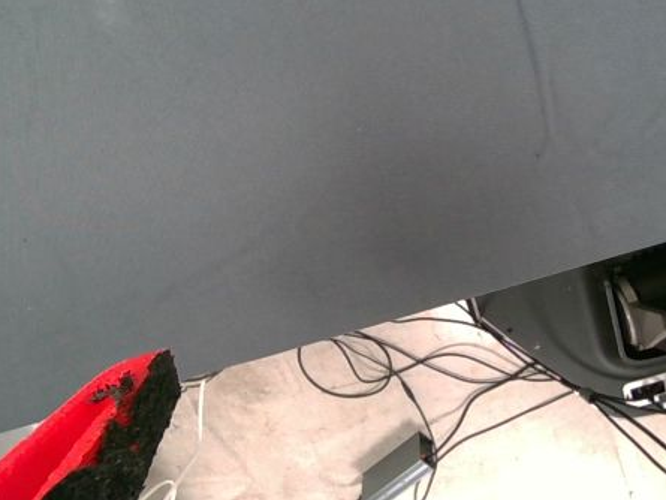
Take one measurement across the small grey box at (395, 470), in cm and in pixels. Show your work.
Physical size: about 10.8 cm
Opposite edges: (384, 456), (408, 487)
Apparent size = sqrt((408 - 384)^2 + (487 - 456)^2) = 39 px
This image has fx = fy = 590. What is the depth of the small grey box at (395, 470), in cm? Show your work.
Depth = focal length * physical size / apparent size = 590 * 10.8 / 39 = 163.4 cm
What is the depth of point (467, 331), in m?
1.488
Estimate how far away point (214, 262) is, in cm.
30.9
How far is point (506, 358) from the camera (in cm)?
153.1
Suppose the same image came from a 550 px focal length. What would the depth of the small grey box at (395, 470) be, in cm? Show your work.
Depth = focal length * physical size / apparent size = 550 * 10.8 / 39 = 152.3 cm
